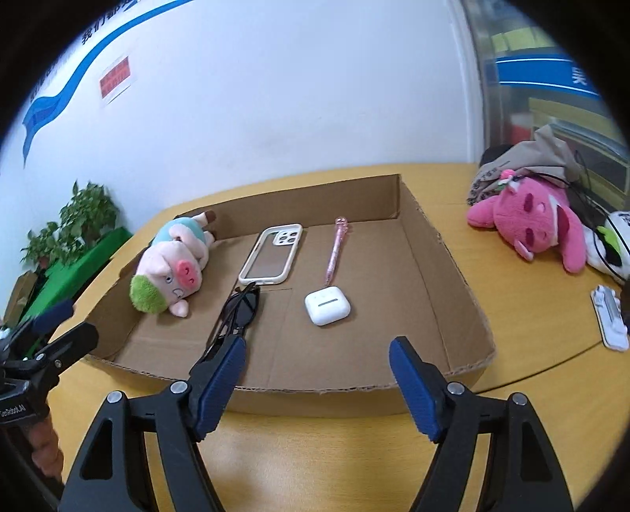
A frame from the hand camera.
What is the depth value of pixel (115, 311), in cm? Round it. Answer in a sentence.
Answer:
The depth of pixel (115, 311) is 27 centimeters.
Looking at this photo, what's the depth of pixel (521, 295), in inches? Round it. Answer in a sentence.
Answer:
The z-distance from the camera to pixel (521, 295) is 9 inches.
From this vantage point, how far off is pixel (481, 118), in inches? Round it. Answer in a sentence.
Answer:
The distance from the camera to pixel (481, 118) is 24 inches.
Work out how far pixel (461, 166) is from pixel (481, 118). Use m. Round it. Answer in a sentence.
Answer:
The 3D distance between pixel (461, 166) and pixel (481, 118) comes to 0.23 meters.
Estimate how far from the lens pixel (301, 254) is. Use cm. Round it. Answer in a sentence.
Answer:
In this image, the depth of pixel (301, 254) is roughly 37 centimeters.
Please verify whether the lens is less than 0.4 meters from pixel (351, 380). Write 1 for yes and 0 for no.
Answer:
1
